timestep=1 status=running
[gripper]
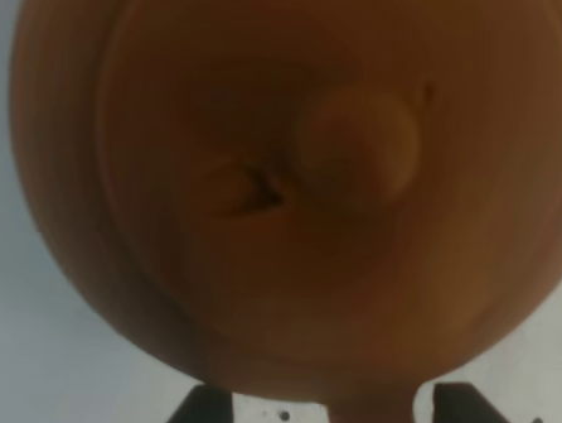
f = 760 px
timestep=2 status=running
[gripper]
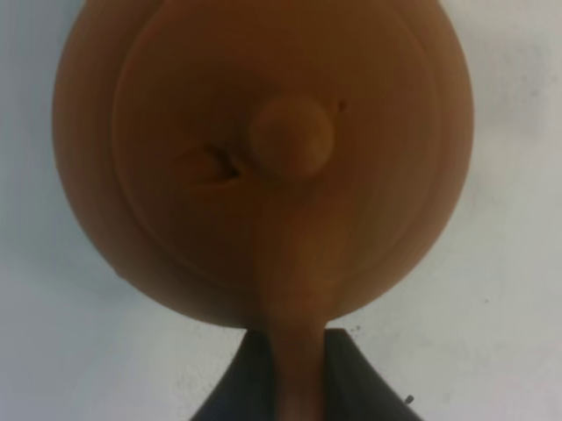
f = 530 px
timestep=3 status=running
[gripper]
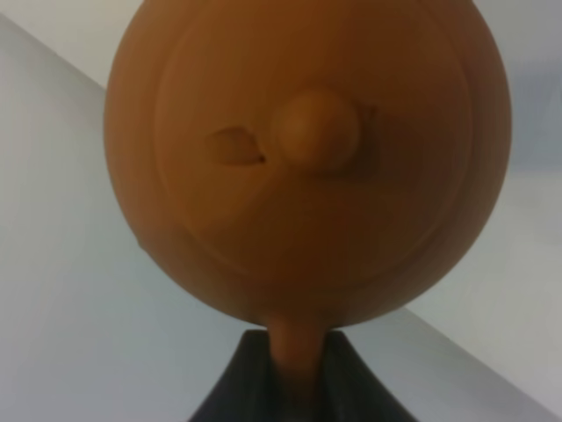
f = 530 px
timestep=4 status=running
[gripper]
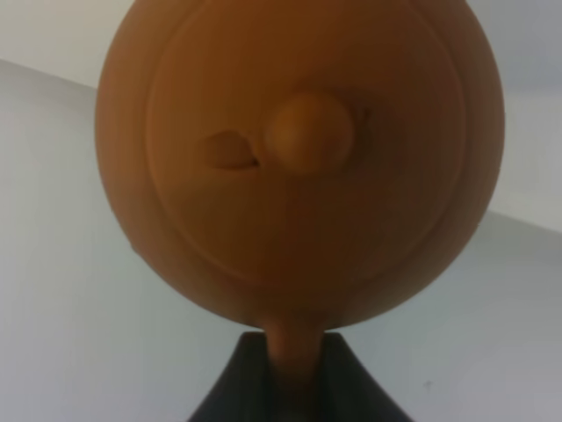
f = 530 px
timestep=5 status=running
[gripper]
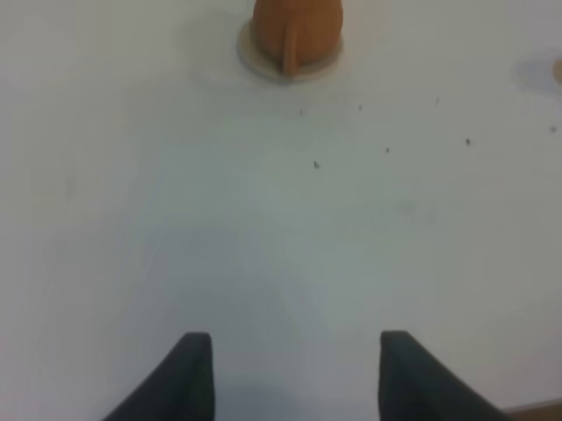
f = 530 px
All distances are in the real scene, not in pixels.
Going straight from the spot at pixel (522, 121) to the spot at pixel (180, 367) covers 31 cm.
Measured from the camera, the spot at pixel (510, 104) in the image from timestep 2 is 16 cm away.
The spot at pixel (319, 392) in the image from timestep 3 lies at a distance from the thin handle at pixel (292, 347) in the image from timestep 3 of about 1 cm.
